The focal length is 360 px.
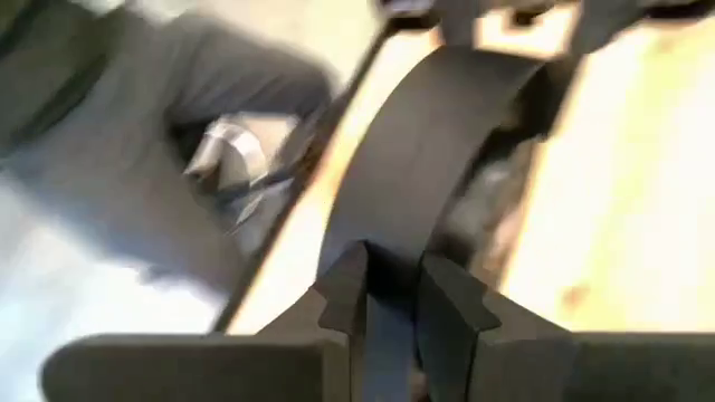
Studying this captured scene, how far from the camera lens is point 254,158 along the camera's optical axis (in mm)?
1477

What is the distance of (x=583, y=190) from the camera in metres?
0.35

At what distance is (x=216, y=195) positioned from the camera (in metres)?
1.34

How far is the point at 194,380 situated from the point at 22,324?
162.0 centimetres

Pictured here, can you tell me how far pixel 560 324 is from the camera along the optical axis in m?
0.31

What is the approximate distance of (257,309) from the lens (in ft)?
1.17

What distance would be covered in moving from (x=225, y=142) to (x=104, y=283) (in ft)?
2.20

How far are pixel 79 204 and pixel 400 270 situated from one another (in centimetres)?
71.9

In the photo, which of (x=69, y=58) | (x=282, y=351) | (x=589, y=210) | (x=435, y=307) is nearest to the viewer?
(x=282, y=351)

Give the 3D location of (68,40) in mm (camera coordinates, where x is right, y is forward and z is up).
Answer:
(-478, 591, 267)

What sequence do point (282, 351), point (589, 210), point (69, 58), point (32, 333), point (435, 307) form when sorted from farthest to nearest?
point (32, 333) → point (69, 58) → point (589, 210) → point (435, 307) → point (282, 351)

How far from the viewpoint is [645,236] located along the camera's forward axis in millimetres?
328

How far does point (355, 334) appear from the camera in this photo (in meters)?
0.06

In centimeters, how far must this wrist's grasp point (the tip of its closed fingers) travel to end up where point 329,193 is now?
28.5

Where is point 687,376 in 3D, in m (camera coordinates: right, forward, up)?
(0.032, 0.035, -0.017)

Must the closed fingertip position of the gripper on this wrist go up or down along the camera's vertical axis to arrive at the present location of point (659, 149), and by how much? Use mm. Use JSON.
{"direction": "up", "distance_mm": 72}

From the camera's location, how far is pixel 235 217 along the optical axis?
51.35 inches

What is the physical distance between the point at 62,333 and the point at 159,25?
3.419 ft

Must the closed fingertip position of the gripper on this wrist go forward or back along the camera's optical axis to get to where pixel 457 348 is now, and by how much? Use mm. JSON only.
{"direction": "back", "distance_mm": 43}

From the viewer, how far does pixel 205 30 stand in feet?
2.41

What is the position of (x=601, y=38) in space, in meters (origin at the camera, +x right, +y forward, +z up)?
(0.129, 0.189, 0.087)

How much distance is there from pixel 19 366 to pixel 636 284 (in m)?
1.59

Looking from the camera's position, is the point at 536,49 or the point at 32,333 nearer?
the point at 536,49

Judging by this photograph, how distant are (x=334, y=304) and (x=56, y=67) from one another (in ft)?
2.44

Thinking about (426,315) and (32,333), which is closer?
(426,315)

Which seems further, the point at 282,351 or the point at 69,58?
the point at 69,58

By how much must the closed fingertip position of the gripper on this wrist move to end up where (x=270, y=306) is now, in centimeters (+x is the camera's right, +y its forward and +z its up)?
(-9.6, 24.2, -8.3)
